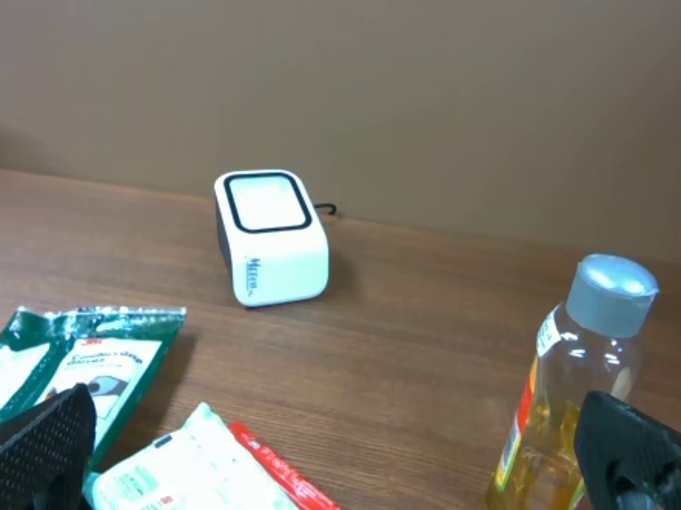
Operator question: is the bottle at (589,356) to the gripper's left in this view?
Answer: no
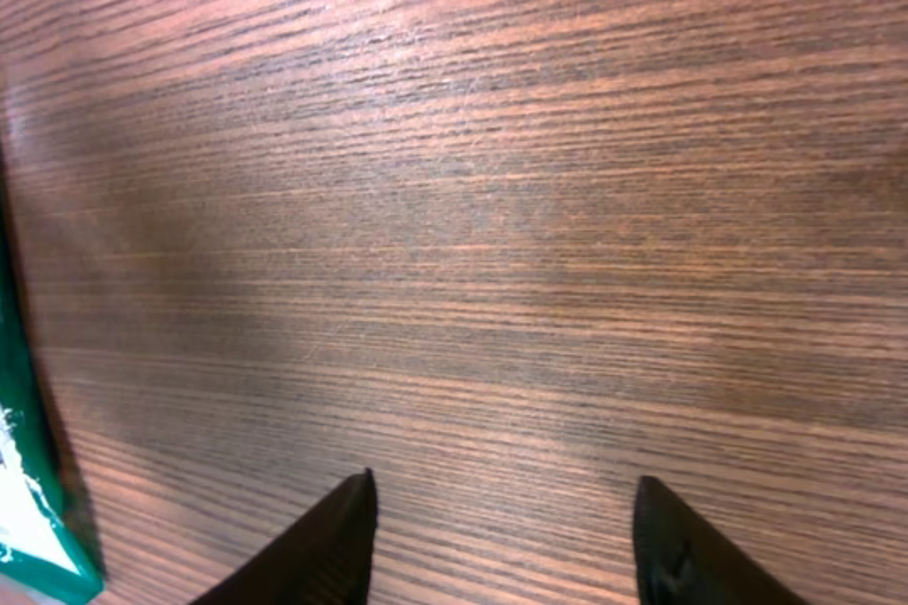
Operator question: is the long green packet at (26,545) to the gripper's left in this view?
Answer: yes
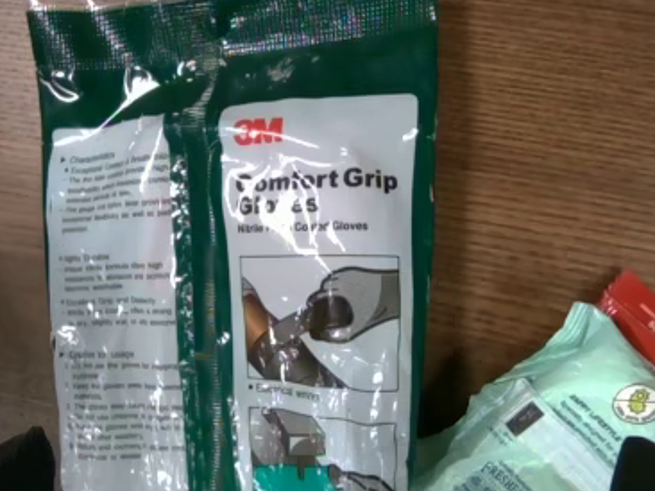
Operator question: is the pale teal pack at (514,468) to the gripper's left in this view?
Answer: no
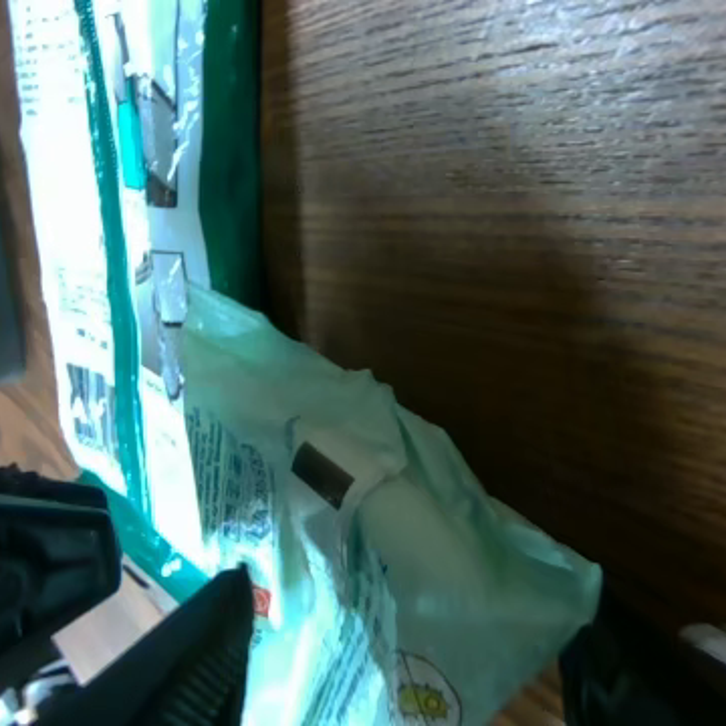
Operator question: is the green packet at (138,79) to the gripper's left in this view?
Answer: yes
